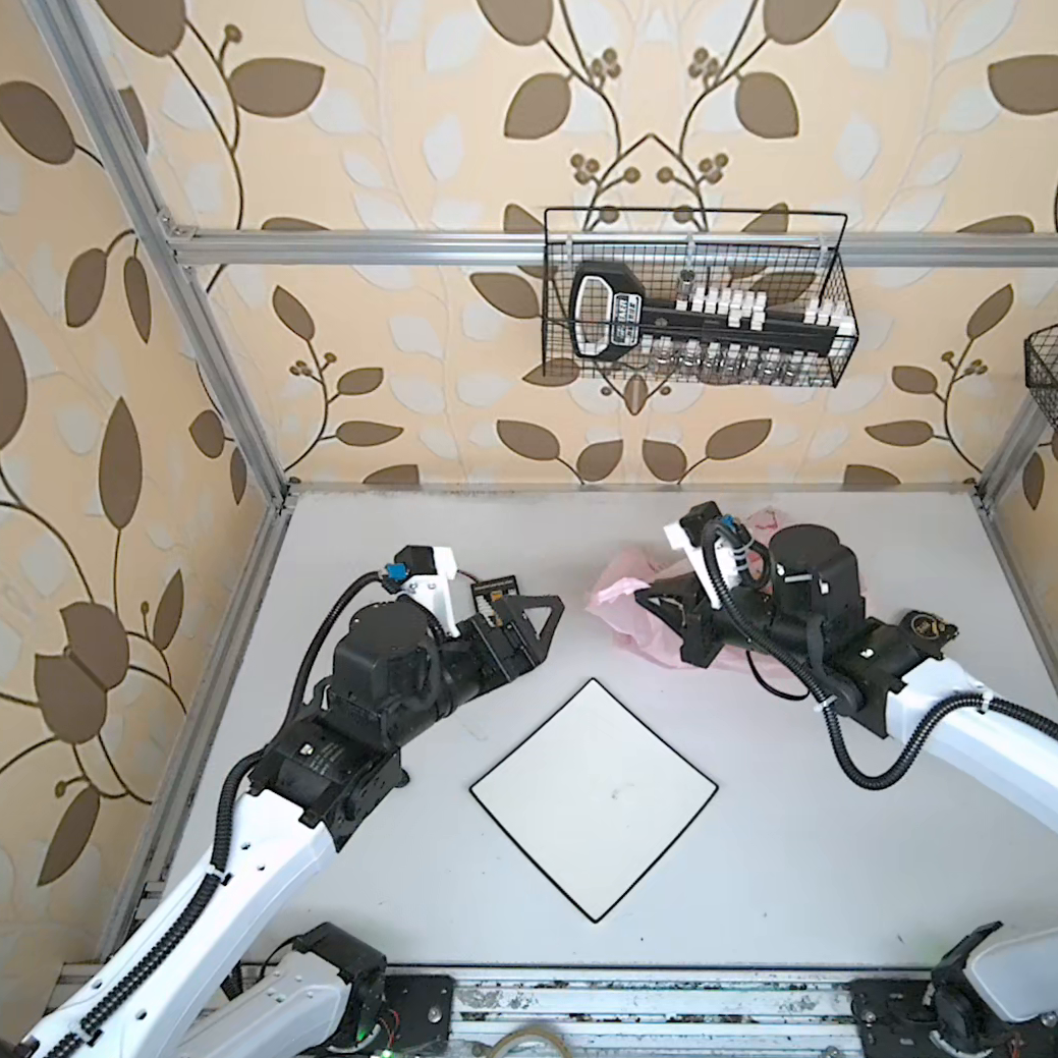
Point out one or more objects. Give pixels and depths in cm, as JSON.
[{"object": "black wire back basket", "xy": [643, 298], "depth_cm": 84.0}]
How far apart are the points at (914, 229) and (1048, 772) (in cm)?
71.9
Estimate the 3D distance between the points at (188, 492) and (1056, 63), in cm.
113.5
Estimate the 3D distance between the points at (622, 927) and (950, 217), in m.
0.919
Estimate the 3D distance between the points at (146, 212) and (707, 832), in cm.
99.2
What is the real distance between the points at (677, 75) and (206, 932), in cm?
88.7
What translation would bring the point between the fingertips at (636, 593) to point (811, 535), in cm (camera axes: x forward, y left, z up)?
-14.5, -13.7, 5.4
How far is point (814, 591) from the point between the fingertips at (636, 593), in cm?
21.5
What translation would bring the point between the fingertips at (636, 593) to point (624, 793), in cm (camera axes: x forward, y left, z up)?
12.5, 0.6, -24.5
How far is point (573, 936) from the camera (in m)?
0.814
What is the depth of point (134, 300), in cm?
90.5
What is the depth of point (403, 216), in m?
0.925
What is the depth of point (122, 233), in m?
0.888
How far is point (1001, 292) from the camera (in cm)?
99.7
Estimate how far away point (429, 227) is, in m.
0.933
